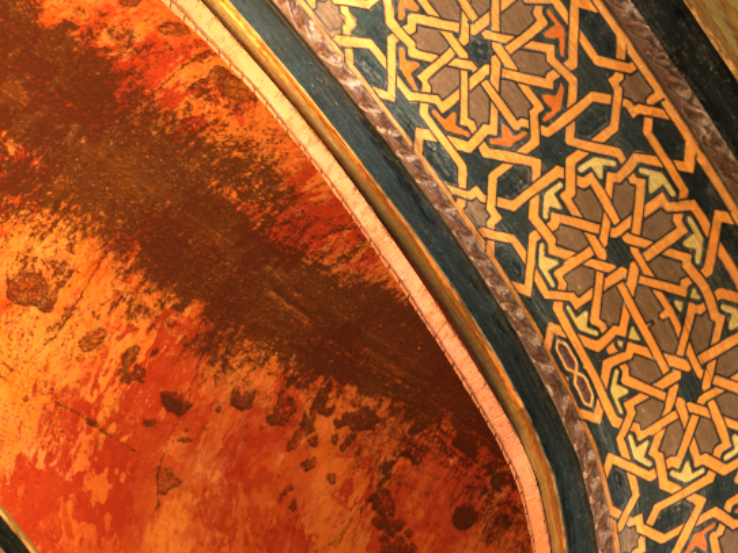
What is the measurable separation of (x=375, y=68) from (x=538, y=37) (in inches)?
19.7

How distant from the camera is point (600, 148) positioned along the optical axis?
3252mm

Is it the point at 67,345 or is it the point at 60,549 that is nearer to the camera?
the point at 60,549

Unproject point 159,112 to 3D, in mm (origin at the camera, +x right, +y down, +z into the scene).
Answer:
(-852, -662, 5042)

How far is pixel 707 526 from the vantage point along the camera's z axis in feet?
9.28

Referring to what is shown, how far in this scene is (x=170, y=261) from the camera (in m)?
5.35

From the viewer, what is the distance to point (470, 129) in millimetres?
3415

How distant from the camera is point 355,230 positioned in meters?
5.43

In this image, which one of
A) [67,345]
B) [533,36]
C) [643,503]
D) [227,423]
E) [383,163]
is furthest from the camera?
[227,423]

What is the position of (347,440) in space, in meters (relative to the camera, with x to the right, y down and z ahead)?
(-0.10, 0.83, 5.86)

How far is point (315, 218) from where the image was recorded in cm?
539

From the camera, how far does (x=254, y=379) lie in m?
5.61

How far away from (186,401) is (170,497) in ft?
1.49

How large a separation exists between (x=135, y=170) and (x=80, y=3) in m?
0.74

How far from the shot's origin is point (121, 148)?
511cm

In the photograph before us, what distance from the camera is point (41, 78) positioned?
194 inches

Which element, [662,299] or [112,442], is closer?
[662,299]

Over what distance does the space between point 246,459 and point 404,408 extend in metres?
0.88

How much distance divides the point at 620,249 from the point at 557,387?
453 mm

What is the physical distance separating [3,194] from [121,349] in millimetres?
800

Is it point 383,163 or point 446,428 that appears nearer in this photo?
point 383,163

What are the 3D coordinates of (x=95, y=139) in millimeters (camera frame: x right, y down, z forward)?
(-1111, -549, 5074)

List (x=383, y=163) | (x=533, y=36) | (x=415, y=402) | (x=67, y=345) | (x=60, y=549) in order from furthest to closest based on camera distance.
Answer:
(x=415, y=402) → (x=67, y=345) → (x=60, y=549) → (x=383, y=163) → (x=533, y=36)
